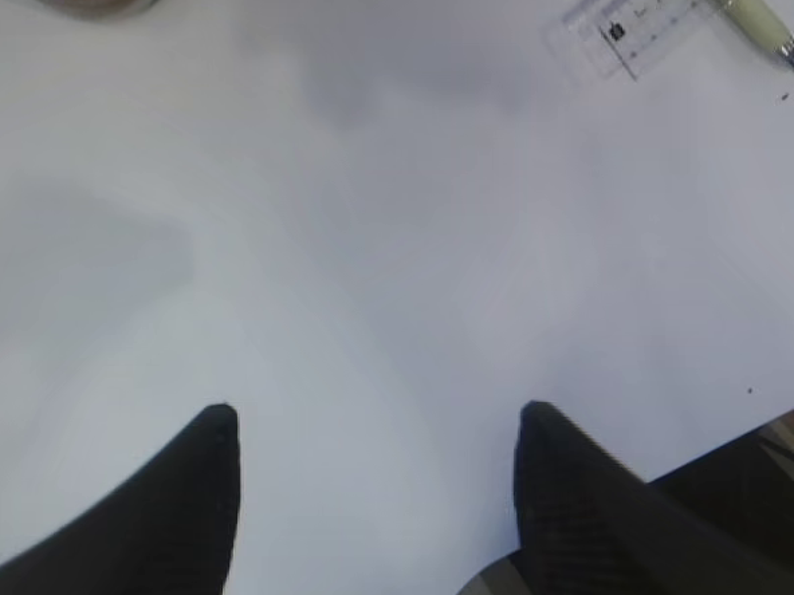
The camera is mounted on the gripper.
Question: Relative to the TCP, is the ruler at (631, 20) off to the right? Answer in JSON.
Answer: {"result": true}

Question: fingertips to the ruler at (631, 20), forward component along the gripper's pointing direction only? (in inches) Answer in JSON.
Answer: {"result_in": 7.0}

